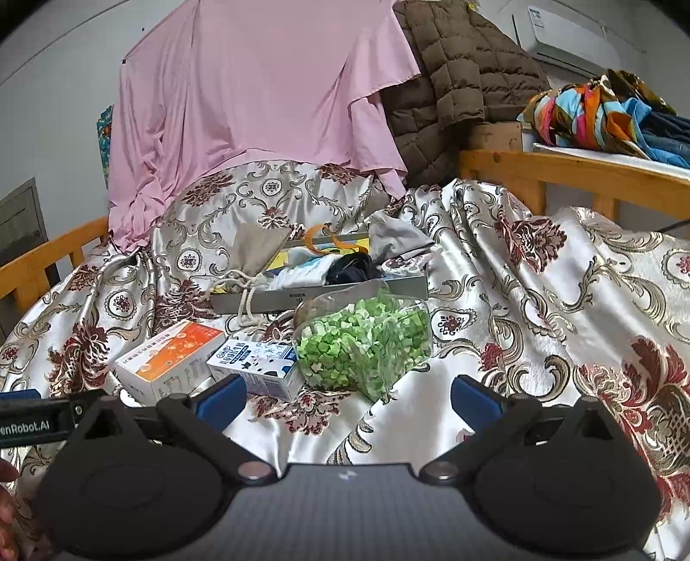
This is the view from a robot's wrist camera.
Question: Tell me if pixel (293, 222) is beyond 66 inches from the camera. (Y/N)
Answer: N

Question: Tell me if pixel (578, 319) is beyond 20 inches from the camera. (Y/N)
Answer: N

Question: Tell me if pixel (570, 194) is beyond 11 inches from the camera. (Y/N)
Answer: Y

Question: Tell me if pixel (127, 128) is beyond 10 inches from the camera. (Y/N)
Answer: Y

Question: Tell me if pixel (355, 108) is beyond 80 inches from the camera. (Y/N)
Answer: N

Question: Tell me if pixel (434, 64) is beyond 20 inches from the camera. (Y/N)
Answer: Y

